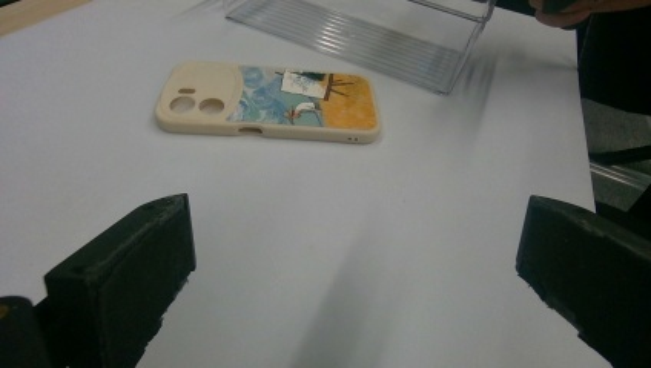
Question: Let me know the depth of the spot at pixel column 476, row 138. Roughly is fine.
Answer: About 0.29 meters.

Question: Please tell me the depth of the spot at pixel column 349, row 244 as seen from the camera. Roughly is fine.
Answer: About 0.21 meters.

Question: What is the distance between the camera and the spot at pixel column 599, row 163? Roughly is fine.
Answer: About 1.39 meters.

